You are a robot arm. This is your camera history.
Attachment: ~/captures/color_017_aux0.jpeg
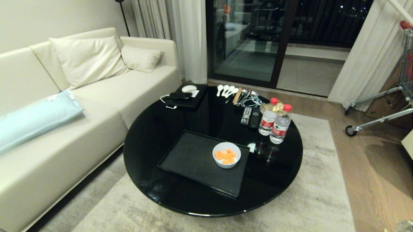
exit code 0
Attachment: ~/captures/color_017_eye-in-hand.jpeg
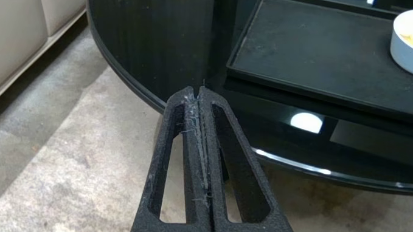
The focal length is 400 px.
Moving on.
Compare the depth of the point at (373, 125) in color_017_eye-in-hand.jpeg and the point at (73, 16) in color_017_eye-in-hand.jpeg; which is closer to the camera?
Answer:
Closer: the point at (373, 125) in color_017_eye-in-hand.jpeg
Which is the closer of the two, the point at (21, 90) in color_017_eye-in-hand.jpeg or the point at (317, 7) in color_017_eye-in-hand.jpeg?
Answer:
The point at (317, 7) in color_017_eye-in-hand.jpeg is closest.
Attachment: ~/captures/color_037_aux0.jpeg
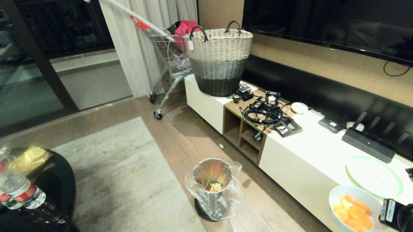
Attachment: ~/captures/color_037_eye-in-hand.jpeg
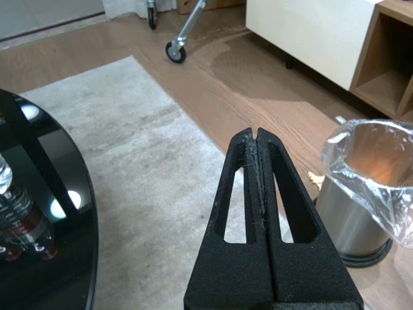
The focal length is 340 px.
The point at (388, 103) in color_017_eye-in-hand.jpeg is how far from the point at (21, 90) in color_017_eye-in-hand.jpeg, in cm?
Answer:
Roughly 99.2 centimetres in a straight line.
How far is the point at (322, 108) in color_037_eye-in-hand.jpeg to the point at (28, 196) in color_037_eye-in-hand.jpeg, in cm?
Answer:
About 108.5 centimetres.
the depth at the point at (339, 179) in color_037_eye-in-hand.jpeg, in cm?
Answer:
About 62.6 centimetres.
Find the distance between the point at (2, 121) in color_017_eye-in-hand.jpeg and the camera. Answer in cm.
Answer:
104.9 centimetres or so.
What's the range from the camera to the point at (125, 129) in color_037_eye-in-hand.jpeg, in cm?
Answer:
Roughly 122.2 centimetres.
